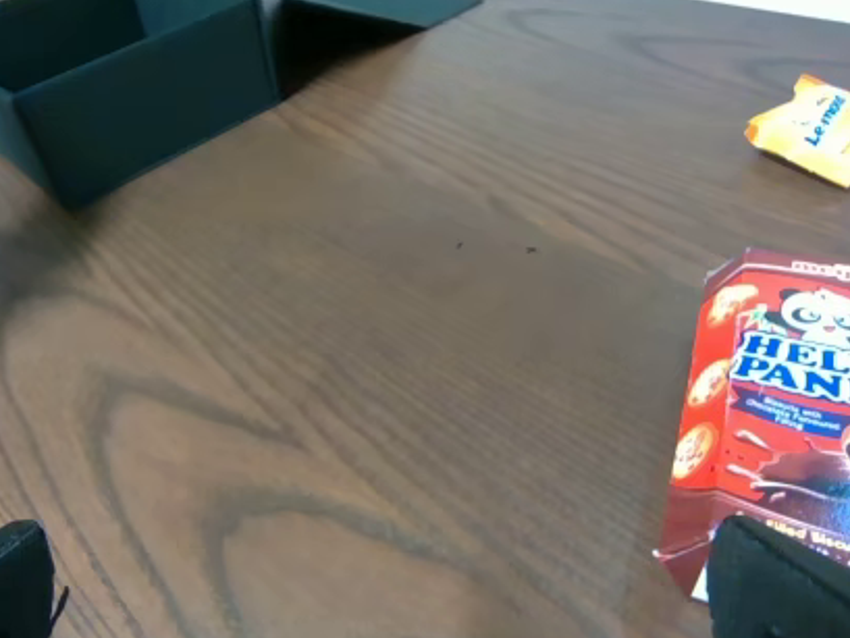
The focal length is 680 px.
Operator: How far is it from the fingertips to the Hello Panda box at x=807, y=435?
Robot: 7.1 in
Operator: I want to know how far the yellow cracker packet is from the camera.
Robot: 14.4 in
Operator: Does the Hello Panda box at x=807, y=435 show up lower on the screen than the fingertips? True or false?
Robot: False
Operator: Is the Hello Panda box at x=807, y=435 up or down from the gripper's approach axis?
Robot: Down
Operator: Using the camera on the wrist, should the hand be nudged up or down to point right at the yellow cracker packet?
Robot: Up
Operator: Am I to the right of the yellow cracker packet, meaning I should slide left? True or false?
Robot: False
